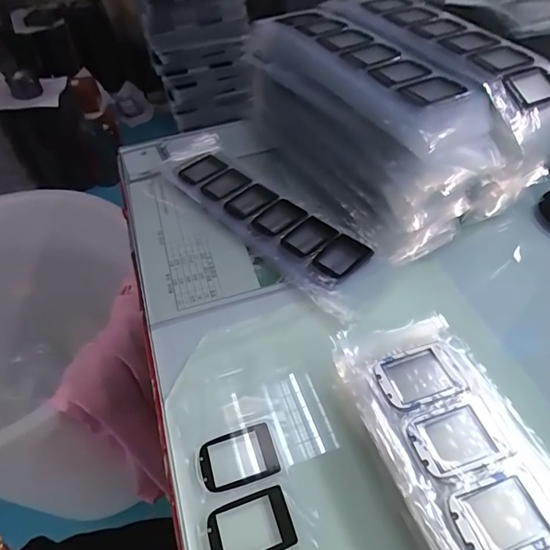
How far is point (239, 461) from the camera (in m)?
0.29
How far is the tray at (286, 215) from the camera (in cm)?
45.2
